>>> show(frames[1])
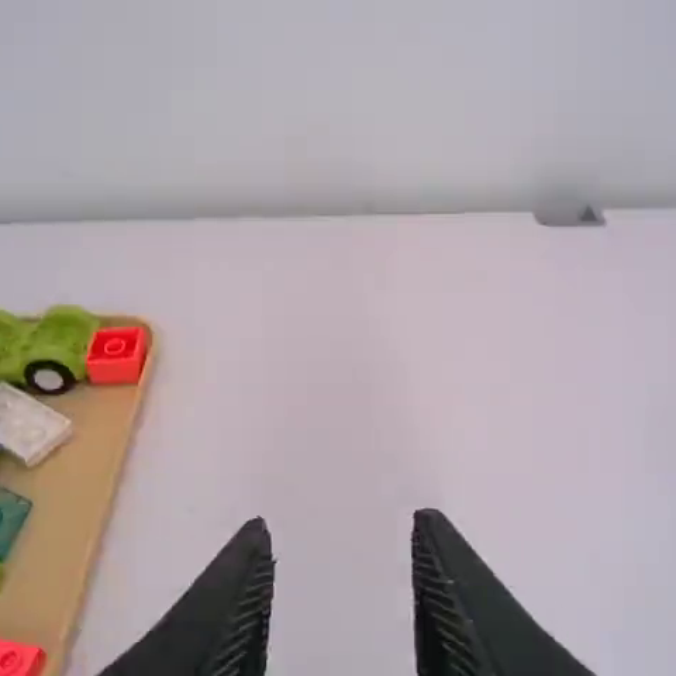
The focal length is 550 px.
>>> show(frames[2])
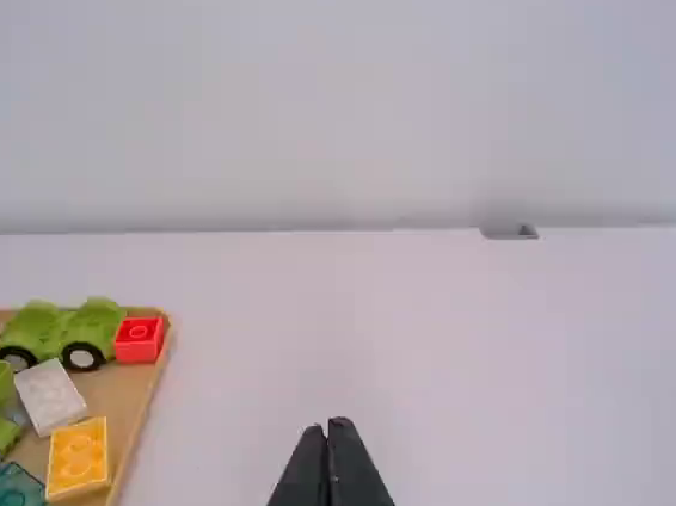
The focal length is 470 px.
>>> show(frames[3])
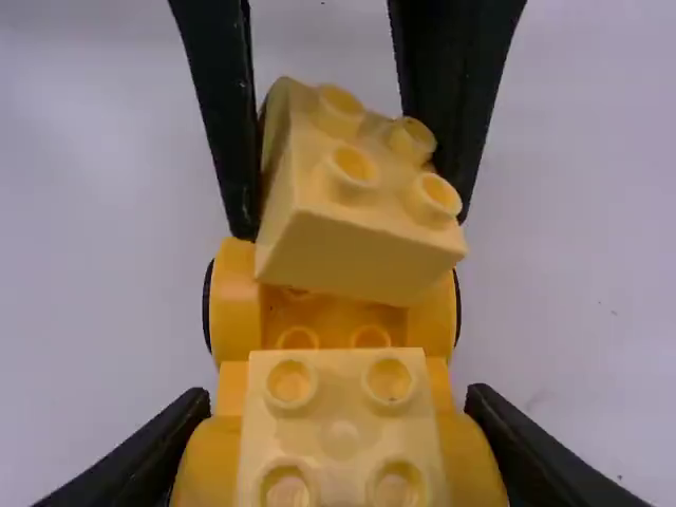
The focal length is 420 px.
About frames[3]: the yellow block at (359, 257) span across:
3.4 centimeters.
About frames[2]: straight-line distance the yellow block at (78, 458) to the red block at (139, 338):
11.0 centimeters.
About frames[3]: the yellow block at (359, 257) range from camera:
7.1 centimeters.
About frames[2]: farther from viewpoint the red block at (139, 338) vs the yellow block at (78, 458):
The red block.
